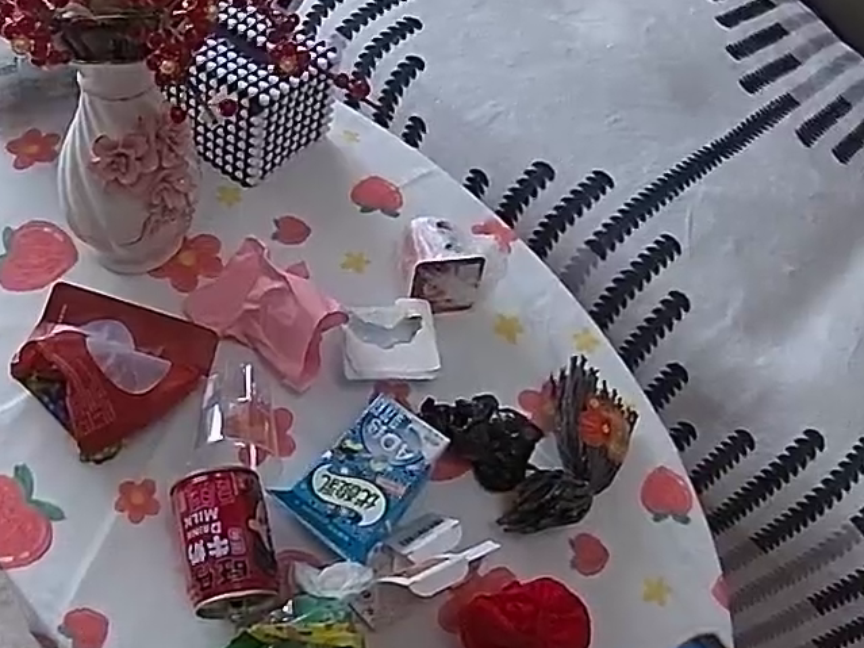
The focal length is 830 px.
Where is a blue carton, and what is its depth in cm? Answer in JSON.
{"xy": [354, 475], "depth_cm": 58.9}
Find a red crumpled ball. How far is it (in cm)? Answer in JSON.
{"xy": [523, 632], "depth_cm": 52.9}
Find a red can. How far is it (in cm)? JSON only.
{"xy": [221, 543], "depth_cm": 53.3}
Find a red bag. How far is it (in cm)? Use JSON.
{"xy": [108, 363], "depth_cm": 58.7}
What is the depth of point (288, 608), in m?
0.549
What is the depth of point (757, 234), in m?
0.777
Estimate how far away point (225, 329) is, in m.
0.656
